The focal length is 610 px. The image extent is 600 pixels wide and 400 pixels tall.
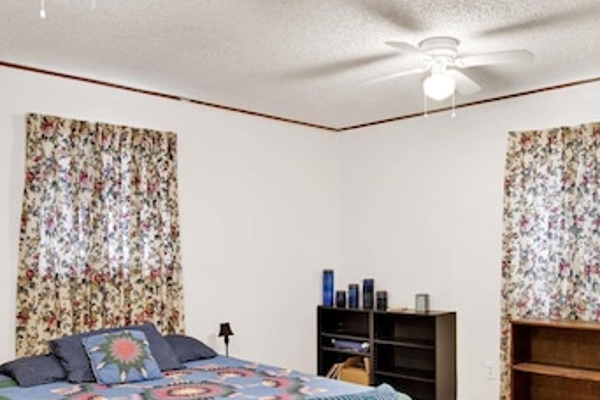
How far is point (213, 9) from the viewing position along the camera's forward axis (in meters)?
3.31

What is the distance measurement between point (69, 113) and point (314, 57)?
1.84 meters

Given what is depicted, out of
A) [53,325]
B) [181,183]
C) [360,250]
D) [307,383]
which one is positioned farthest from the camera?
[360,250]

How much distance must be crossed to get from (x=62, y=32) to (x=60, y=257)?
5.04ft

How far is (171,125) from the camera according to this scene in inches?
201

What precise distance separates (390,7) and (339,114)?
2.58 metres

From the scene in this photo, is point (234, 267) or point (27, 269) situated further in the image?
point (234, 267)

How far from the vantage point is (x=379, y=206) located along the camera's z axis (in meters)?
6.04

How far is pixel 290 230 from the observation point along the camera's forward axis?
597cm

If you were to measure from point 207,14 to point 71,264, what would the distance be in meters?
2.07

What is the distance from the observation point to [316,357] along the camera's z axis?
604 centimetres

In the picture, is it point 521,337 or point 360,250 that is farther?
point 360,250

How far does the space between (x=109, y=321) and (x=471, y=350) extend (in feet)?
9.72

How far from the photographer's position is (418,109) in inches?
221

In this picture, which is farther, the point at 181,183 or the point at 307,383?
the point at 181,183

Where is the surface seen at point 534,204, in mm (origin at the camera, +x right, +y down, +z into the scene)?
(1842, 39, 4781)

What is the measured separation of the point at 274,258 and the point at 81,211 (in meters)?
1.94

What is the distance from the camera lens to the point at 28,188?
13.8 ft

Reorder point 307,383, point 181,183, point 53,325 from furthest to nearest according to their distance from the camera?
point 181,183
point 53,325
point 307,383

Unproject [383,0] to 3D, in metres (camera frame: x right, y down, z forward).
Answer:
(0.42, -0.99, 3.17)

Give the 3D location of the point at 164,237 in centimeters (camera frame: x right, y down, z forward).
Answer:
(-107, 30, 487)

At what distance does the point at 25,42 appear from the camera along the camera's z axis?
12.6 feet

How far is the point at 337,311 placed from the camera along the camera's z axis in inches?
236
